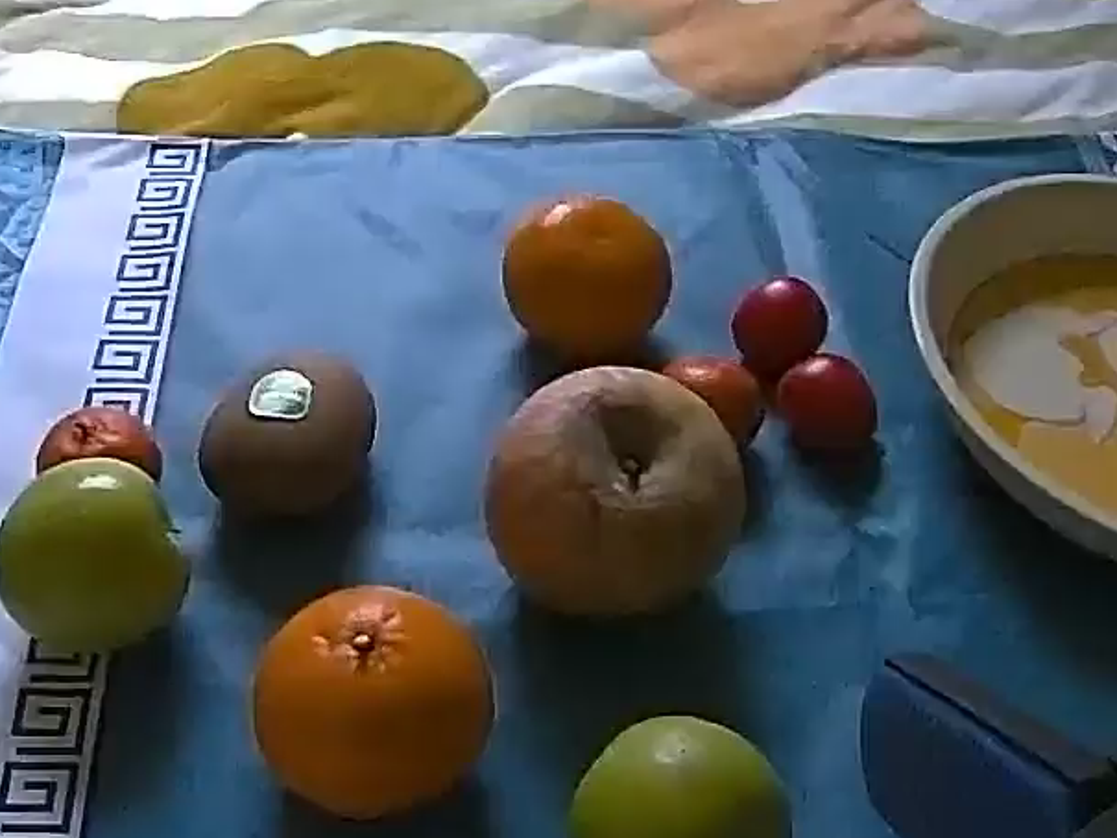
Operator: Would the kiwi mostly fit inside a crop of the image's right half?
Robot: No.
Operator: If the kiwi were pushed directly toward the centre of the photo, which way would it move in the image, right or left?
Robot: Right.
